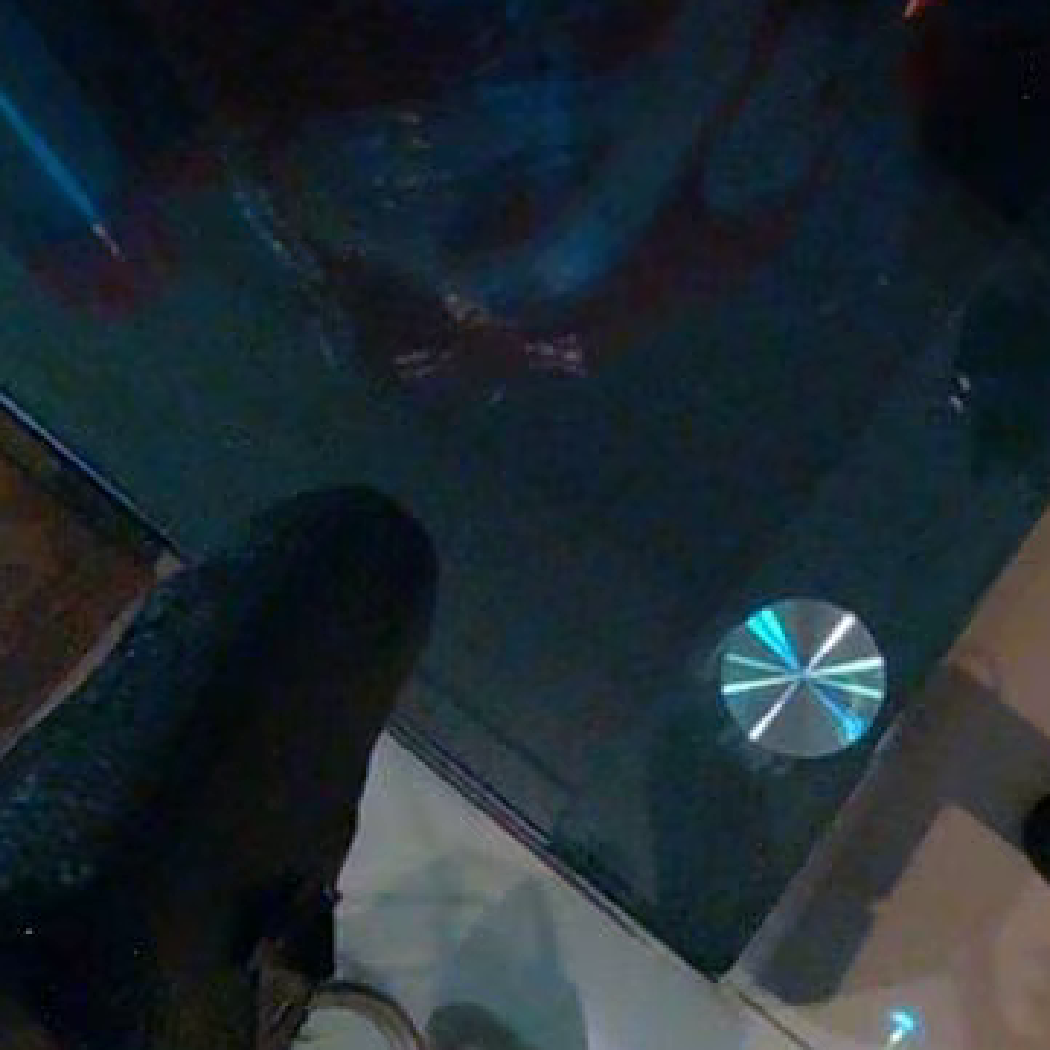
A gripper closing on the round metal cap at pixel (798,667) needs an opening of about 2.9 centimeters.
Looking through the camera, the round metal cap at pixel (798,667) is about 20.6 centimeters away.
